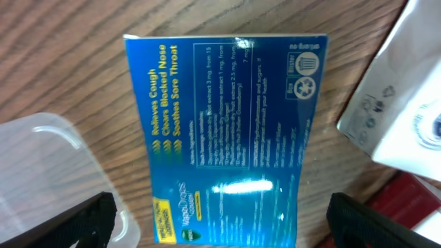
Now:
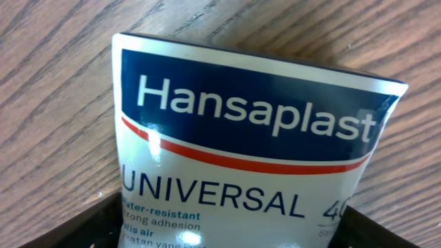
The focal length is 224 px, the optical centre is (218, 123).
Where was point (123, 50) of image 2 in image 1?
moved
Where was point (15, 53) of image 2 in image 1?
out of view
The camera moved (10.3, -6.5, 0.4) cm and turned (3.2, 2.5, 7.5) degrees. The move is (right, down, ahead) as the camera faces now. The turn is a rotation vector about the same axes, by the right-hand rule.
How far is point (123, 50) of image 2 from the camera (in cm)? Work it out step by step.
In image 1: it moved, so can't triangulate
Estimated depth: about 5.4 cm
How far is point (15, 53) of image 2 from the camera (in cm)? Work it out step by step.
In image 1: out of view, so can't triangulate
Estimated depth: about 9.3 cm
